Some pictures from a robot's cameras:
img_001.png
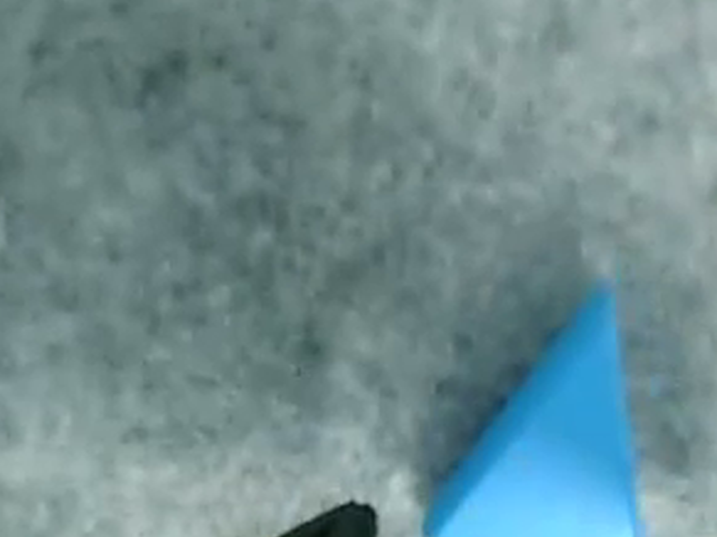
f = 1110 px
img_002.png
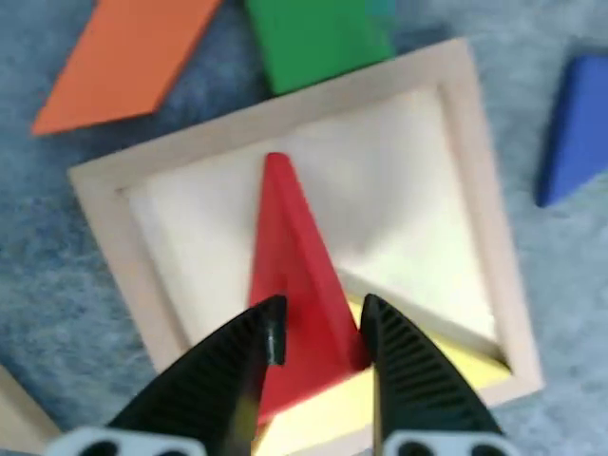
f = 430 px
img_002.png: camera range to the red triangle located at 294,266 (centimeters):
11.8
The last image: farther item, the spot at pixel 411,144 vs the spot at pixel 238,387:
spot at pixel 411,144
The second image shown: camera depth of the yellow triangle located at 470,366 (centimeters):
14.5
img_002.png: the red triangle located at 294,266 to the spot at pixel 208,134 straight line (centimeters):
4.6
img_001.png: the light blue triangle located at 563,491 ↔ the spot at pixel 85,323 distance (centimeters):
5.8
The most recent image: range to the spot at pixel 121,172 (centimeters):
12.3
